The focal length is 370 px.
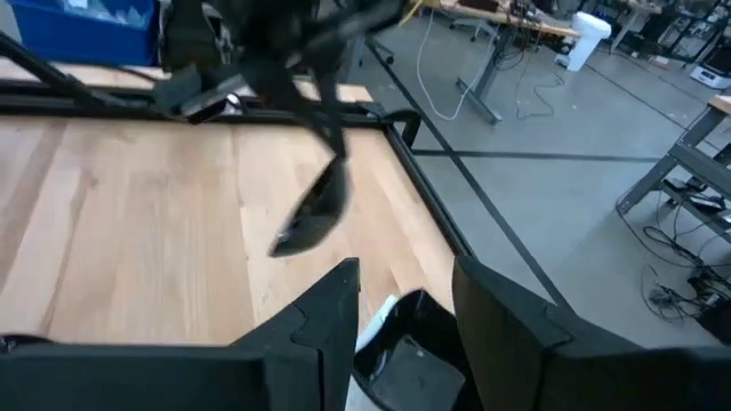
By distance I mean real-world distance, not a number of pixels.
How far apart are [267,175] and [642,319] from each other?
2031 millimetres

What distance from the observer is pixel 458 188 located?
2.214 meters

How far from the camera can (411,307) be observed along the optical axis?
10.50 inches

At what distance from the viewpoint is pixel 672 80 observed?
17.397ft

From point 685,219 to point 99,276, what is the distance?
134.54 inches

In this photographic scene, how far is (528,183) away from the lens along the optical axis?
2.471 meters

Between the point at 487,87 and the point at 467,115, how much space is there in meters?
0.372

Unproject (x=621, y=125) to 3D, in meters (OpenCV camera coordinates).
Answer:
(2.630, -0.857, 3.767)

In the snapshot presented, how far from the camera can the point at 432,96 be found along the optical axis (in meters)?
3.121

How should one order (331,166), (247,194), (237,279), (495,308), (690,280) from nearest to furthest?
(495,308) < (331,166) < (237,279) < (247,194) < (690,280)

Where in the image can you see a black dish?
[393, 356]

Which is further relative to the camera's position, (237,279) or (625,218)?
(625,218)

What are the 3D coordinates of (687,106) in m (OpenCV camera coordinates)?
(4.291, -1.359, 4.889)

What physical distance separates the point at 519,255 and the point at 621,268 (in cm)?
66.6

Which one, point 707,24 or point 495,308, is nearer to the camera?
point 495,308

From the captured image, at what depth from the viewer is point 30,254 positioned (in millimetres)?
398

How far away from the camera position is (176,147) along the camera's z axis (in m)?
0.582

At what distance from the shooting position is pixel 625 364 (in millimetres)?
42
